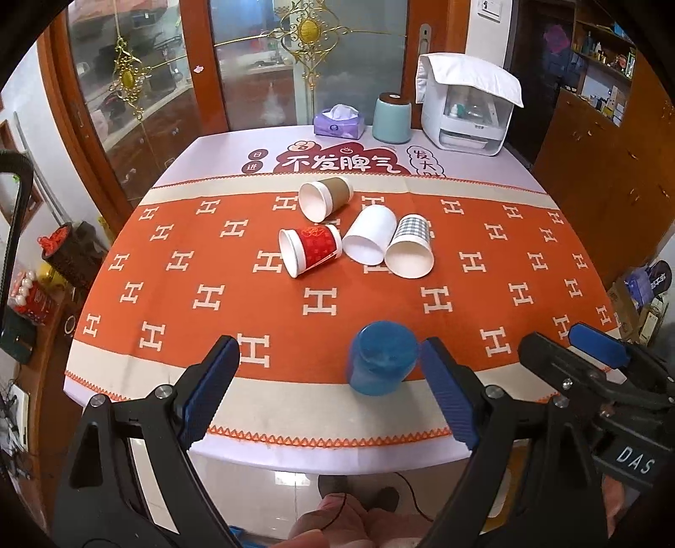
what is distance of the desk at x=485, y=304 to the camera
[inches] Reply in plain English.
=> Estimated at 14.2 in.
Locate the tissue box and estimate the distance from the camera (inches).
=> x=340, y=122, 26.4 in
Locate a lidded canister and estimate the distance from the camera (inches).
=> x=392, y=118, 24.5 in
